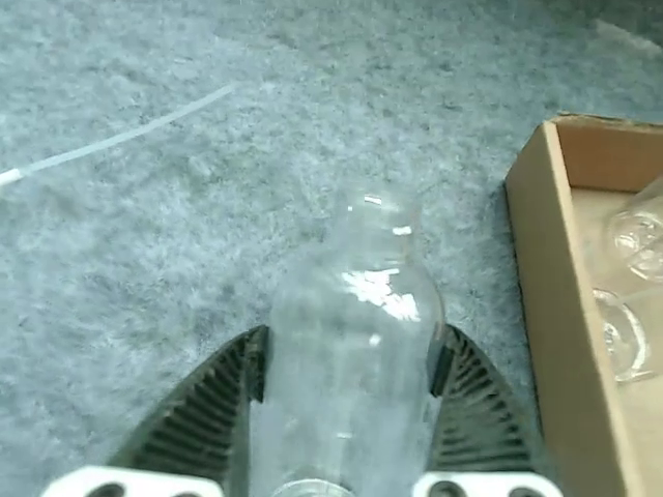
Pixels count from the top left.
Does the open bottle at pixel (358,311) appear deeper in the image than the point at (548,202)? no
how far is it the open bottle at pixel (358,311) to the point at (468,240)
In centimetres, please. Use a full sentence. The segment joining the open bottle at pixel (358,311) and the point at (468,240) has a length of 10 centimeters.
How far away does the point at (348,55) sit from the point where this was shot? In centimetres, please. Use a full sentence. The point at (348,55) is at a depth of 25 centimeters.
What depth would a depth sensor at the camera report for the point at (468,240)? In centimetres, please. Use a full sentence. The point at (468,240) sits 21 centimeters from the camera.
